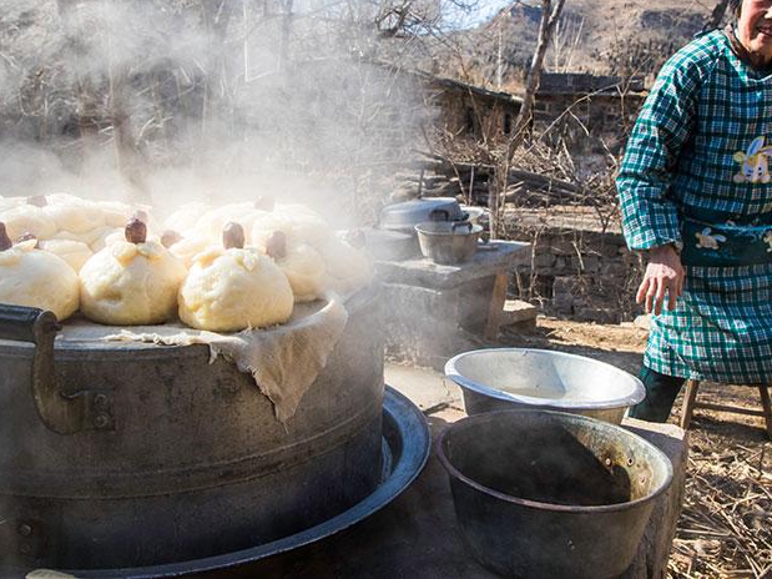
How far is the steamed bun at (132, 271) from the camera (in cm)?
167.7
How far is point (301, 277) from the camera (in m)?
1.929
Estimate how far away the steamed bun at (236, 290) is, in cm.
164.4
